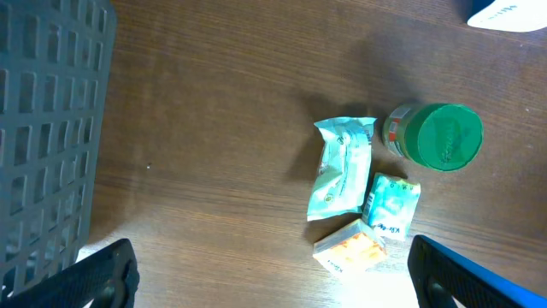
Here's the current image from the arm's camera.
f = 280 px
Prompt: What depth would a depth sensor at the camera report for the spot at (198,26) (cm)? Round it. Tell me briefly.
Response: I'd estimate 32 cm.

Prompt: Which is farther from the spot the photo was taken from, the spot at (359,216) or the spot at (53,106)? Tell me briefly.
Response: The spot at (359,216) is the more distant one.

Prompt: Judging by depth only, is the spot at (274,33) nearer to the viewer than the spot at (378,279)? Reply YES or NO.
Response: YES

Prompt: how far the spot at (375,85) from the spot at (198,26)
Give it in cm. Round it. Tell me briefly.
Response: My estimate is 22 cm.

Prompt: What's the distance to the spot at (375,85) from the camera position (cm)? Round it. Tell me briefly.
Response: Maybe 34 cm.

Prompt: What is the distance between the camera and the spot at (378,244) (cm)? Round it. Tell me briefly.
Response: Close to 35 cm.

